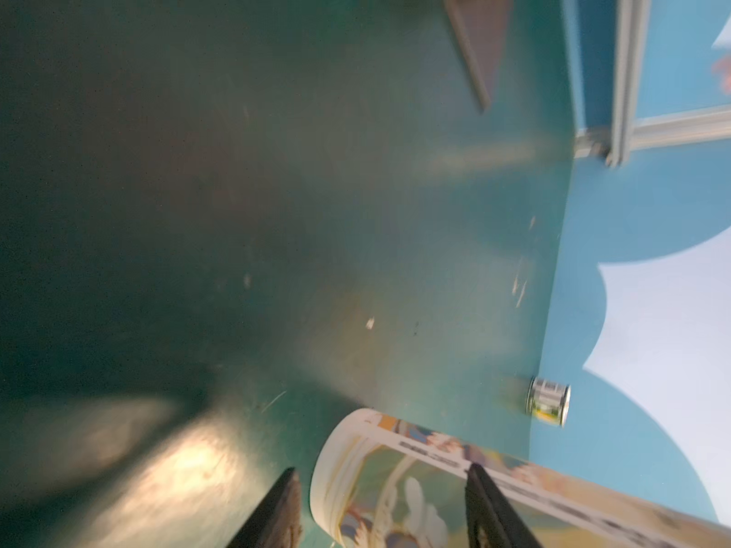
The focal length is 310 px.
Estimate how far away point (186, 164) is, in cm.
8.5
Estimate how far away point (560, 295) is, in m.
0.619
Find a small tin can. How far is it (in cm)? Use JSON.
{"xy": [549, 394], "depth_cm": 51.5}
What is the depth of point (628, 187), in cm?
59.2
